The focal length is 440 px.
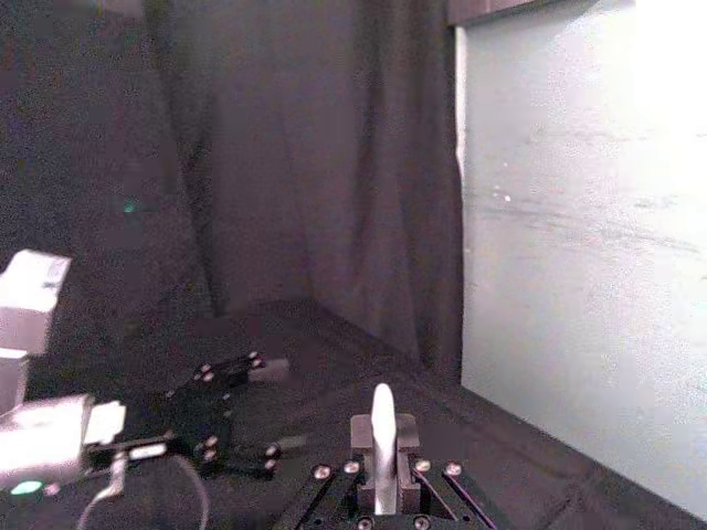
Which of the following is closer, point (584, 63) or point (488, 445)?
point (488, 445)

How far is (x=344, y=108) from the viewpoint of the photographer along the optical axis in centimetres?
77.1

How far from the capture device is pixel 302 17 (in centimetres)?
70.3

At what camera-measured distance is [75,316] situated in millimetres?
687

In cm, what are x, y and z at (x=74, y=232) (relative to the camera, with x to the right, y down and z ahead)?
(-42.2, -5.1, 65.4)

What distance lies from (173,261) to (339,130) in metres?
0.370

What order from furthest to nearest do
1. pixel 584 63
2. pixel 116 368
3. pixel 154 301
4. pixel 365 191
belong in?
1. pixel 365 191
2. pixel 154 301
3. pixel 116 368
4. pixel 584 63

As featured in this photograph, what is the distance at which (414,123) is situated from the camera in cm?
79.5

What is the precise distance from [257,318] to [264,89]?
39.5 centimetres

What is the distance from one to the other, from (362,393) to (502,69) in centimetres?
57.3

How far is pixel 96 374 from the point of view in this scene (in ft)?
2.146

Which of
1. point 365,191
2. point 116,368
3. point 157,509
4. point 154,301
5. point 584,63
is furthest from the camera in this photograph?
point 365,191

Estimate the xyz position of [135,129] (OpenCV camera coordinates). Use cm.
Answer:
(-33.0, -20.6, 65.5)

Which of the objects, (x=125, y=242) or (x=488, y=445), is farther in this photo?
(x=125, y=242)

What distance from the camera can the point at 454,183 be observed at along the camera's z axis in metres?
0.817

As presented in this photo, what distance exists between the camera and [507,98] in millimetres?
727

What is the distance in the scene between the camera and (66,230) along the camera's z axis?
2.128 ft

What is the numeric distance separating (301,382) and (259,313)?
0.879ft

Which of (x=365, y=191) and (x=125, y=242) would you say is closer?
(x=125, y=242)

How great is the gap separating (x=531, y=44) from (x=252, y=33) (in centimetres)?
44.0

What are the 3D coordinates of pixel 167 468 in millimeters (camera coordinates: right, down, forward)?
(-190, 208, 441)

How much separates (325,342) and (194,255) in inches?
11.28

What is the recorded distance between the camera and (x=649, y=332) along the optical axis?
63.4 centimetres
